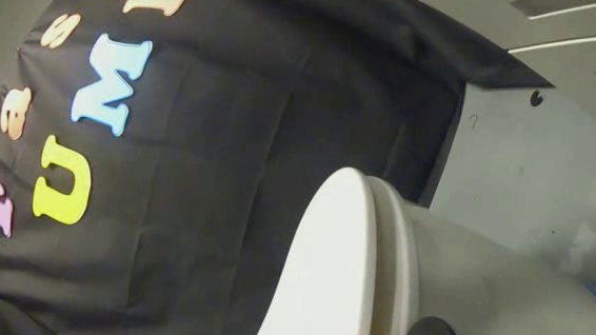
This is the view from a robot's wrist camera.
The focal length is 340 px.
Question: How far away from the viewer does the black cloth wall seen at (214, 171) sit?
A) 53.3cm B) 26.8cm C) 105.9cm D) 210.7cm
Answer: C

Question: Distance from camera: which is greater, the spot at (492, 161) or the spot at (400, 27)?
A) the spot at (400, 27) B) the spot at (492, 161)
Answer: A

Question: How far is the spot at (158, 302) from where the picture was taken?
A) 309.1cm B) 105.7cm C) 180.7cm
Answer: B

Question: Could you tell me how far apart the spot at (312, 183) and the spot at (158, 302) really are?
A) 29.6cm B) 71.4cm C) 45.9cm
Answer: B

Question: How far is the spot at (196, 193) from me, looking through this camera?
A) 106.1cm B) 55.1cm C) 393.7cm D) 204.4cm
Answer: A

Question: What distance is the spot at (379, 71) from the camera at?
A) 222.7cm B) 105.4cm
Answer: B

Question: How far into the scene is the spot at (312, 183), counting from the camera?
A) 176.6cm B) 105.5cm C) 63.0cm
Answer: B

